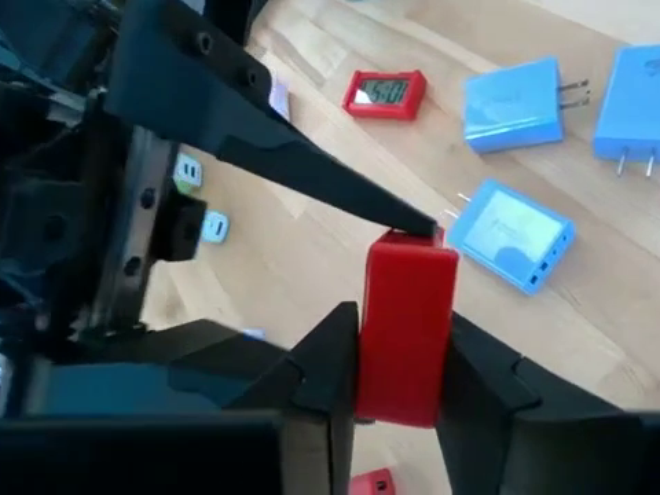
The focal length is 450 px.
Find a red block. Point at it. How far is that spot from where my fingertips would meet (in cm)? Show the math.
Where the fingertips would meet: pixel (395, 321), depth ~ 10.9 cm
Red block: pixel (410, 266), depth ~ 8.1 cm
Forward = object depth - fingertip depth = 8.1 - 10.9 = -2.8 cm
Right of the fingertips ~ 0.0 cm
Down from the fingertips ~ -1.5 cm
Distance = sqrt(forward**2 + right**2 + down**2) = sqrt((-2.8)**2 + 0.0**2 + (-1.5)**2) = 3.2 cm
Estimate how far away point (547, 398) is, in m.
0.06
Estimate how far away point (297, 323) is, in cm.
35.0
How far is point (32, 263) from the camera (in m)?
0.11
